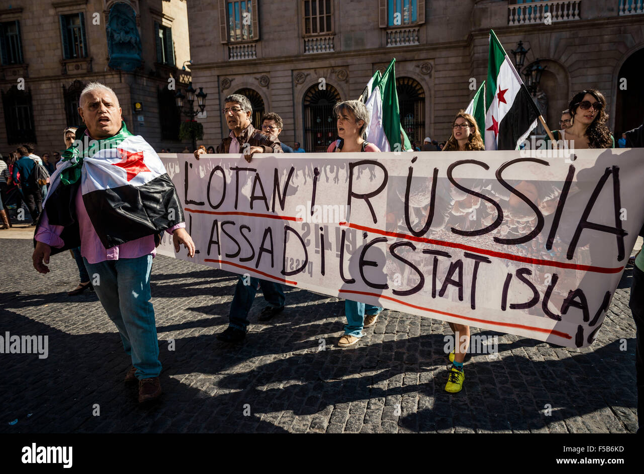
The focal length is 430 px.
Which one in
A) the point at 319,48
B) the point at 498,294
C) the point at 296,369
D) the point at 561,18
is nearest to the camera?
the point at 498,294

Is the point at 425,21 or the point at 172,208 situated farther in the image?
the point at 425,21

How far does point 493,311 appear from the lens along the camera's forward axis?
2759mm

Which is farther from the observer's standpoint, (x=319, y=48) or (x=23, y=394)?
(x=319, y=48)

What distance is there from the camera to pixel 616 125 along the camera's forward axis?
17365 millimetres

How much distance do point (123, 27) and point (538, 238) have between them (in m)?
26.2

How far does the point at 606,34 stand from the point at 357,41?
953 centimetres

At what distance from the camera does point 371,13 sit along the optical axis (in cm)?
1880

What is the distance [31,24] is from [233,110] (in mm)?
28458

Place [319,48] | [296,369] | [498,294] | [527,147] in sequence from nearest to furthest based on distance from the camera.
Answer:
[498,294]
[296,369]
[527,147]
[319,48]

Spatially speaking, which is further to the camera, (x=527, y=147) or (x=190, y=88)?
(x=190, y=88)

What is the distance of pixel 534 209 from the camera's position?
8.50 feet

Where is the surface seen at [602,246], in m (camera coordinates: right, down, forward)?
(1.56, 0.05, 2.37)

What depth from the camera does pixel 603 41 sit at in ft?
51.0

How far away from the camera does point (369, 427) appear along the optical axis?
2.64 meters

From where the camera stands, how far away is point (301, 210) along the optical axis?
140 inches

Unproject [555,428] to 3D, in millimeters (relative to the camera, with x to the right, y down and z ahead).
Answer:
(1390, 1142, 2546)

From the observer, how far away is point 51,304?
17.0ft

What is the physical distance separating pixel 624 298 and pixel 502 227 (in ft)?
10.6

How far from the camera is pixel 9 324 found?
4.53 meters

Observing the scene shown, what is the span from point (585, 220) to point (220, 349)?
2959mm

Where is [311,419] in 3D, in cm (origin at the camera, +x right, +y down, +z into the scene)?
(-6, 117, 274)

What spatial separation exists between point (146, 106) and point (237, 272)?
23.9 m
